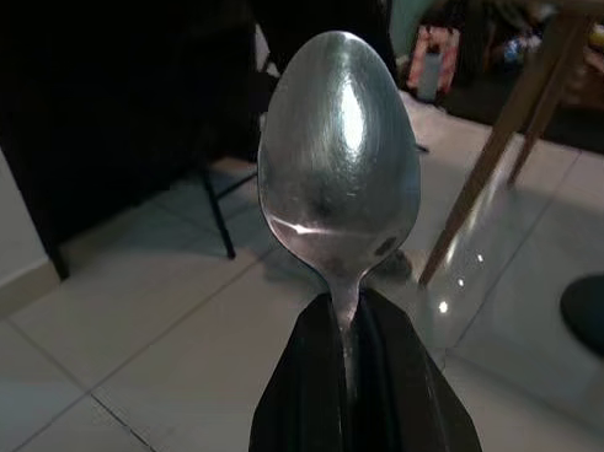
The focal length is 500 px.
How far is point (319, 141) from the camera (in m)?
0.11
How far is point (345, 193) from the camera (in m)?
0.11
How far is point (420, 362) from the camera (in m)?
0.08
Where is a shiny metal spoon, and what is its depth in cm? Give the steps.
Location: (338, 163)
Endpoints: (263, 213), (416, 213)
Apparent size = 416 - 263 = 153 px
Real size ≈ 3.6 cm
Depth = focal length · real size / apparent size = 500 · 3.6 / 153 = 11.8 cm
